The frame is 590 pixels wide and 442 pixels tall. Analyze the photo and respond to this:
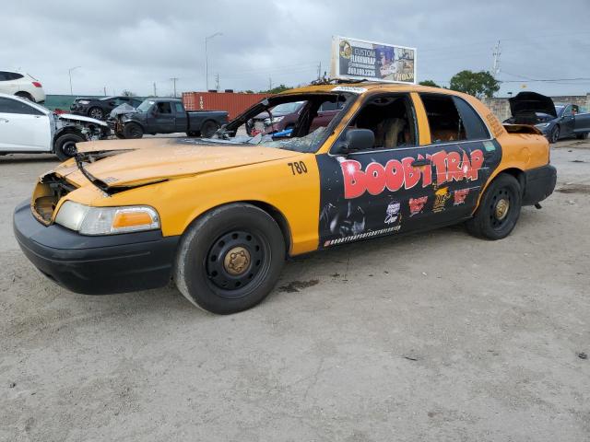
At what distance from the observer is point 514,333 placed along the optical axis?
2.94 meters

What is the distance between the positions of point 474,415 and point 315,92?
9.75 feet

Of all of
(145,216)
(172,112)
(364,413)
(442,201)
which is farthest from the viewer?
(172,112)

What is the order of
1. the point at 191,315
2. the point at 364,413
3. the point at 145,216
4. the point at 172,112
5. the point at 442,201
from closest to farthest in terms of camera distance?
the point at 364,413, the point at 145,216, the point at 191,315, the point at 442,201, the point at 172,112

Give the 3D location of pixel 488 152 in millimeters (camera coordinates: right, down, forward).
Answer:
(1880, -669, 4473)

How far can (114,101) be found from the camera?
2539cm

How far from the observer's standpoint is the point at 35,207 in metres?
3.41

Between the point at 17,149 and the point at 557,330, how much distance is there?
428 inches

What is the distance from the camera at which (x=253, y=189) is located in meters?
3.06

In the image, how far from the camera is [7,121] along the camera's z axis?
390 inches

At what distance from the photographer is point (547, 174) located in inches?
205

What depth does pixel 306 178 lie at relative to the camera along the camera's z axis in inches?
130

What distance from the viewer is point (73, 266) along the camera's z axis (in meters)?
2.60

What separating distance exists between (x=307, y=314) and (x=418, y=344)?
0.78 meters

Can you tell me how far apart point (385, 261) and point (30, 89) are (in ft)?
58.2

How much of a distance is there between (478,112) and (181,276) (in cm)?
339

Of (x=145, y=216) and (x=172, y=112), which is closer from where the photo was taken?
(x=145, y=216)

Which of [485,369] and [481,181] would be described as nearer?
[485,369]

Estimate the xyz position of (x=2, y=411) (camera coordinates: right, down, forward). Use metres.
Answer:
(-1.41, 0.92, 2.22)

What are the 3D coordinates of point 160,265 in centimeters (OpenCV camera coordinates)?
(-82, 27, 280)

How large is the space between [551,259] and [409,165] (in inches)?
69.8

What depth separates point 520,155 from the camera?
15.7 feet

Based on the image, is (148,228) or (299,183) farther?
(299,183)
